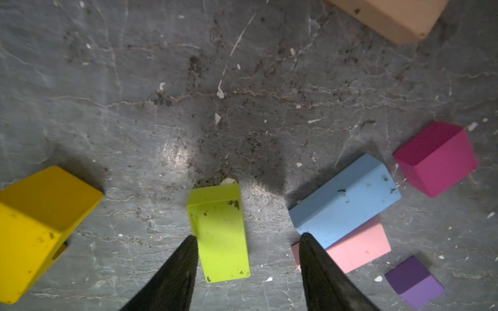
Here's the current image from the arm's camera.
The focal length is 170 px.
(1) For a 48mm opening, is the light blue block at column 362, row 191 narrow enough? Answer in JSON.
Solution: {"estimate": true}
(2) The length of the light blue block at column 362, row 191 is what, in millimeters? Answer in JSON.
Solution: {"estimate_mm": 59}
